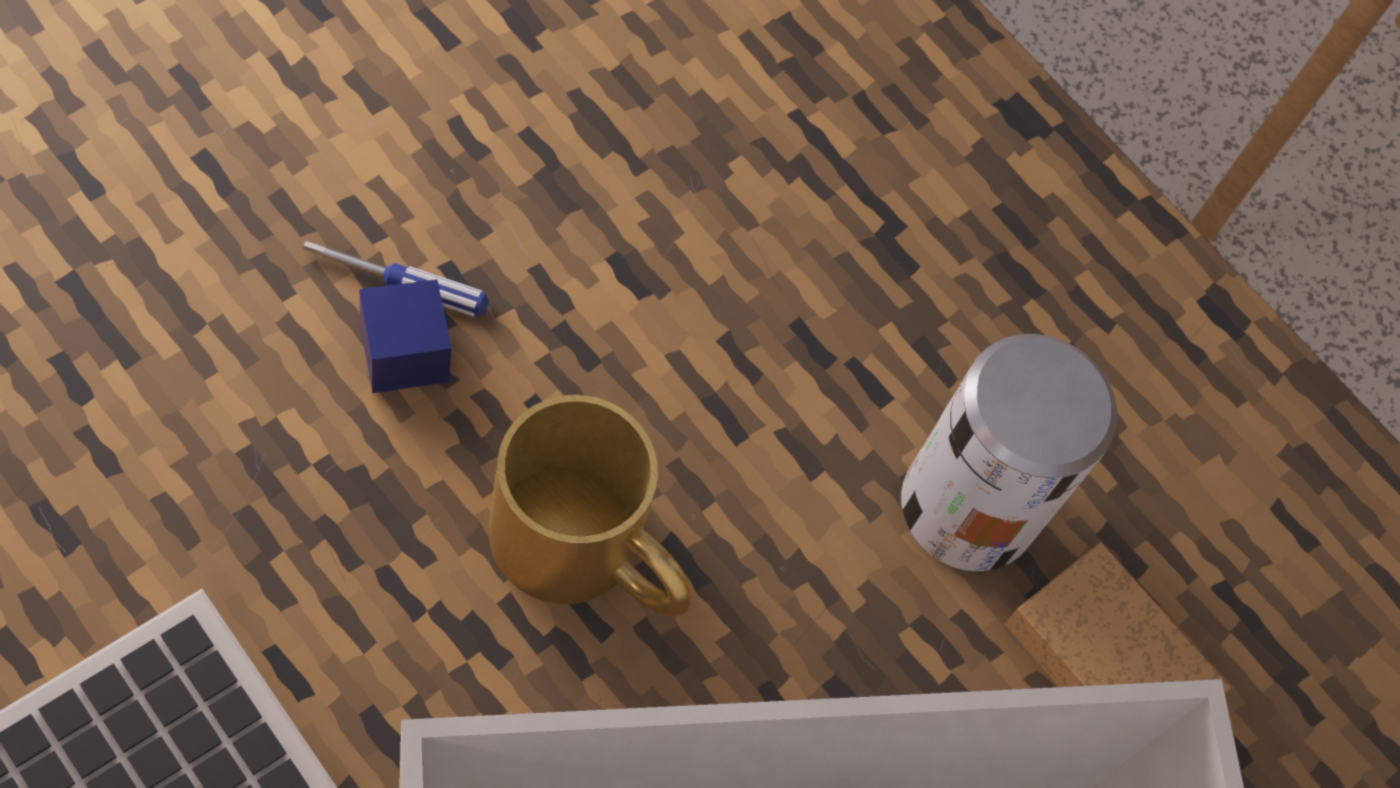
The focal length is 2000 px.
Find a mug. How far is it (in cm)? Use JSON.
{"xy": [580, 492], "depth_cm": 91.4}
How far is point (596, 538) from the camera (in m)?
0.828
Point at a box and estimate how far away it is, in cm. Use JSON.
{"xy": [1104, 630], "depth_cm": 90.1}
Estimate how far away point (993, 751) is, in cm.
78.2
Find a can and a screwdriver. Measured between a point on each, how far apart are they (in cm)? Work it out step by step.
Can: pixel (1008, 451), depth: about 82.2 cm
Screwdriver: pixel (404, 274), depth: about 93.9 cm
Gap in the image plane: about 27.7 cm
Depth gap = 93.9 - 82.2 = 11.7 cm
Distance = sqrt(gap in the image plane^2 + depth gap^2) = sqrt(27.7^2 + 11.7^2) = 30.1 cm
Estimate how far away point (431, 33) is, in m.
1.013
